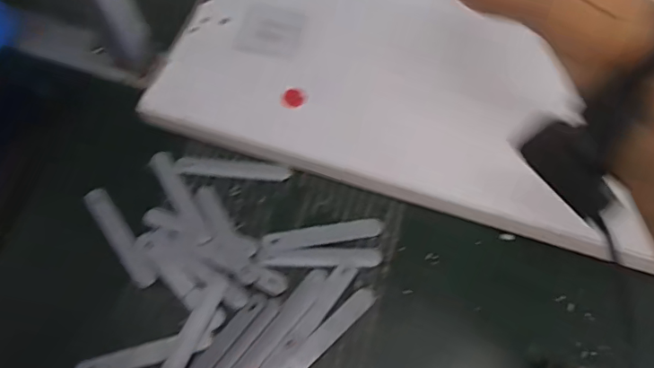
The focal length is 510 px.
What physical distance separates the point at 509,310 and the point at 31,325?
0.394 metres

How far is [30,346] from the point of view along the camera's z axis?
0.443m

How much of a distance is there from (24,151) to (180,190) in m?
0.141

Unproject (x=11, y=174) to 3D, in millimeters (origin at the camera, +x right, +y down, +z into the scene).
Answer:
(-269, -7, 446)

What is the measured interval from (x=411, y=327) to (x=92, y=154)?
0.303 metres

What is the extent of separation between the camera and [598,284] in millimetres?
386

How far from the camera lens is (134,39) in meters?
0.464

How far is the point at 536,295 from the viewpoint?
0.382 m

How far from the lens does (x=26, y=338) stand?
0.441m

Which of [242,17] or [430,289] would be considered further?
[242,17]

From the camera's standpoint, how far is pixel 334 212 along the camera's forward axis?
418 millimetres

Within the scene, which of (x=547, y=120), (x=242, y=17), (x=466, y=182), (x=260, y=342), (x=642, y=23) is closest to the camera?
(x=642, y=23)

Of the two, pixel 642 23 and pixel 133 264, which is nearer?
pixel 642 23

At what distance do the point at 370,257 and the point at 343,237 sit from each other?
1.08 inches

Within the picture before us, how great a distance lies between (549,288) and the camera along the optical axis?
0.385 metres

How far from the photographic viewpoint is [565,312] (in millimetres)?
378

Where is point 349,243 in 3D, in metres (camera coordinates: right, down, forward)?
(0.018, 0.048, 0.406)

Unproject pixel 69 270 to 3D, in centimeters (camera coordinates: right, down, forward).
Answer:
(-22.1, 7.5, 44.4)

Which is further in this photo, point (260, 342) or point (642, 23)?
point (260, 342)

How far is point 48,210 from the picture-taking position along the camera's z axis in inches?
16.90

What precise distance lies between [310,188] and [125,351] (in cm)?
18.6

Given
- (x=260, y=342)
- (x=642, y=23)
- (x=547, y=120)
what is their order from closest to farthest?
(x=642, y=23) < (x=547, y=120) < (x=260, y=342)

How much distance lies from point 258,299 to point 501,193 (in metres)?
0.211
